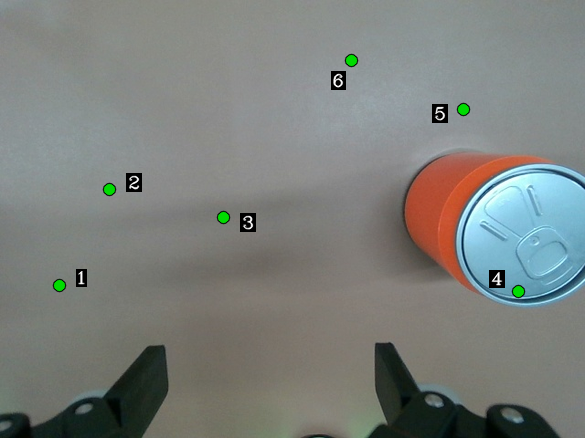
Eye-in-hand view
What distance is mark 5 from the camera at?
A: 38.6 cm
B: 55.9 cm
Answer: B
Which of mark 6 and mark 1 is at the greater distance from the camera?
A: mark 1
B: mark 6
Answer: A
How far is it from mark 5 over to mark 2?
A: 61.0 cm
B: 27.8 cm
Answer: A
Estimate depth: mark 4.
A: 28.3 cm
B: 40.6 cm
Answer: B
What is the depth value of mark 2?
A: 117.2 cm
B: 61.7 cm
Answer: B
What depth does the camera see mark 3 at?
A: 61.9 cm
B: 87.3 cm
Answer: A
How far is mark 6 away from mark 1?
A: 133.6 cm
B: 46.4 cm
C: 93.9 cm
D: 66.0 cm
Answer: D
